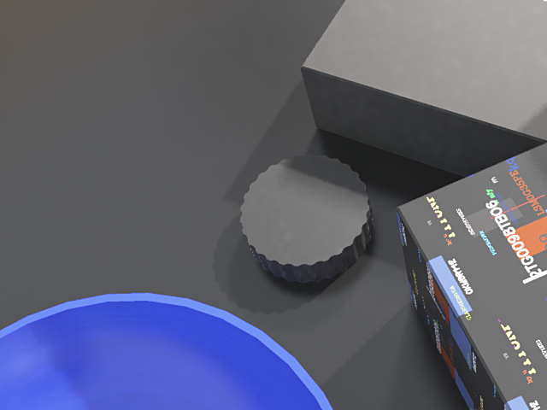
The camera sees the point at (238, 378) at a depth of 31.8 centimetres.
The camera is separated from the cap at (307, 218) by 36.0 centimetres.
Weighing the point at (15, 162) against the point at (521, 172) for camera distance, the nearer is the point at (521, 172).
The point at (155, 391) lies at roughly 33.4 centimetres from the camera.
